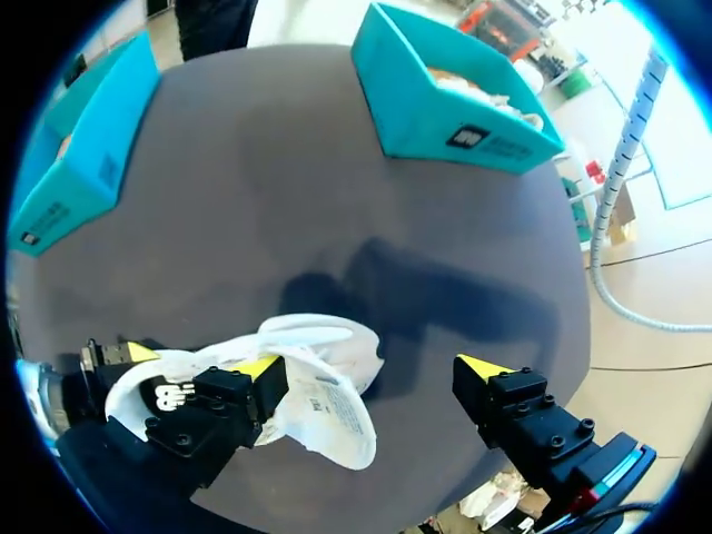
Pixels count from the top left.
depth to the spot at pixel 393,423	10.2 inches
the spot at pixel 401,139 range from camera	10.7 inches
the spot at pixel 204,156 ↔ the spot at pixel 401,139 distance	10.4 inches
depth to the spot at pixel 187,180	8.3 inches
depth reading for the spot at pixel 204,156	8.7 inches
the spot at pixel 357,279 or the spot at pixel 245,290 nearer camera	the spot at pixel 245,290
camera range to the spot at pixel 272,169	9.9 inches
